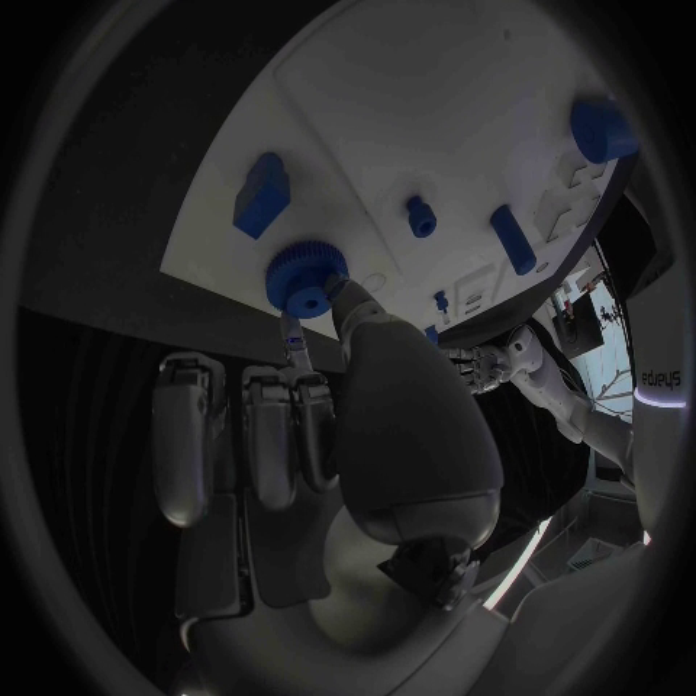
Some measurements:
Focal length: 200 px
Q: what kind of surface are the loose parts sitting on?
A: they're on a pale, flat surface with some recessed shapes in it.
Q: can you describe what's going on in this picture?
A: a robot hand with dark, rounded fingers is pinching a blue gear, with several other blue parts nearby. another robot hand and arm can be seen off to the right. the view is dim and curved, like it's through a fisheye lens.
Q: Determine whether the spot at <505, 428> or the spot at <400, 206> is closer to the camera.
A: spot at <400, 206>
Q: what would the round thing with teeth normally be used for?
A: it's a gear, normally used to mesh with other gears and pass on turning motion.
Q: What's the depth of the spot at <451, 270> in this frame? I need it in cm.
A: 17.7
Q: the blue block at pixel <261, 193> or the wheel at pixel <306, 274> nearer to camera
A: blue block
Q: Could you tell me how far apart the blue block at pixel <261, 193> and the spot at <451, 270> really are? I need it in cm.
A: 18.6
